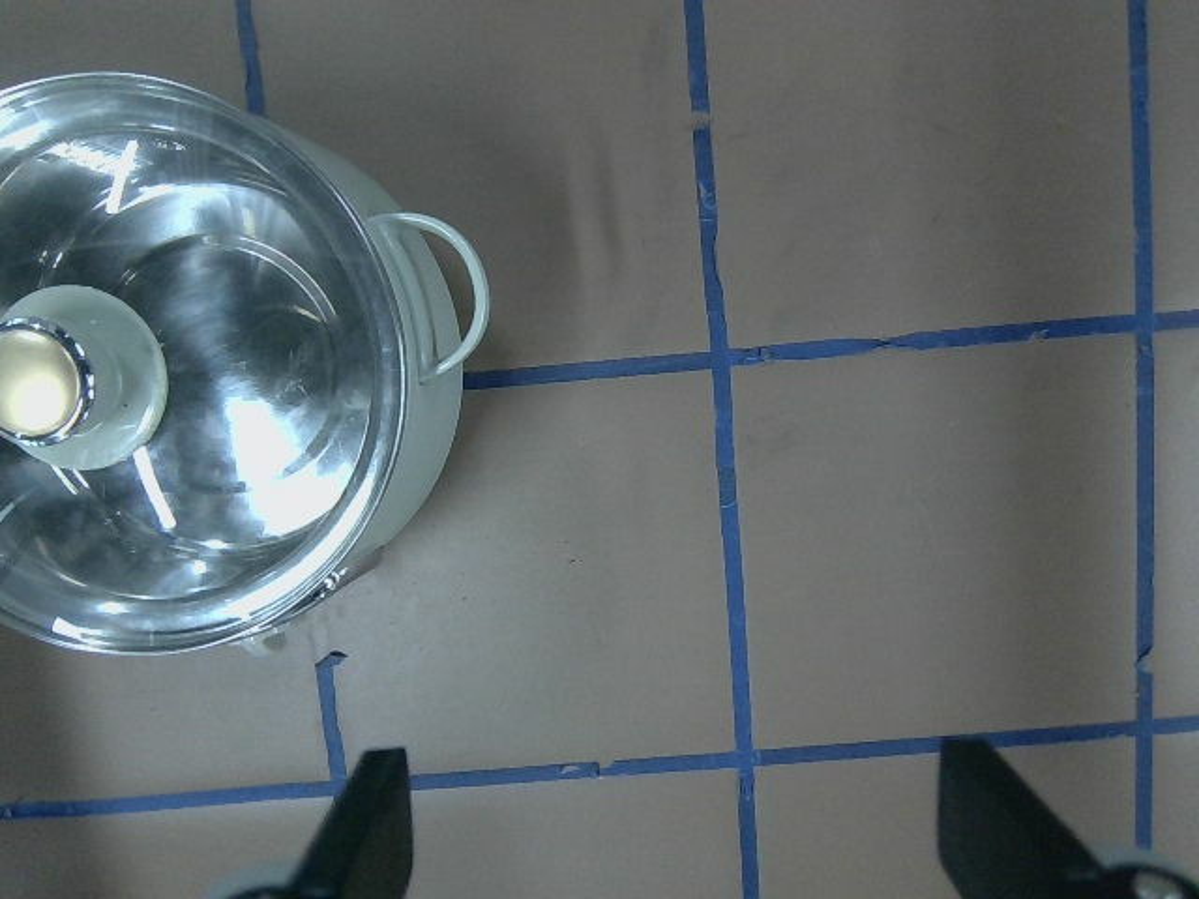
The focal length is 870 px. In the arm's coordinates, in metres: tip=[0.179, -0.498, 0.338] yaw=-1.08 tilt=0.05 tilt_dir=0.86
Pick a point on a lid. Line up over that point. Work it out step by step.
Lid: at (156, 197)
Going straight down, the gripper lands at: (637, 511)
Error right in the image: about -0.236 m
Error up in the image: about 0.169 m
Image right, in the arm's axes = (cos(yaw), sin(yaw)) = (cos(-1.08), sin(-1.08)) = (0.471, -0.882)
Image up, in the arm's axes = (-sin(yaw), cos(yaw)) = (0.882, 0.471)
Move = error right * image right + error up * image up = -0.236 * (0.471, -0.882) + 0.169 * (0.882, 0.471) = (0.038, 0.288) m
Goal = tip + move = (0.179, -0.498) + (0.038, 0.288) = (0.217, -0.210) m
Distance to move = sqrt(0.038^2 + 0.288^2) = 0.290 m
Already lined up (within 0.02 m)? 0.290 >= 0.02, so no
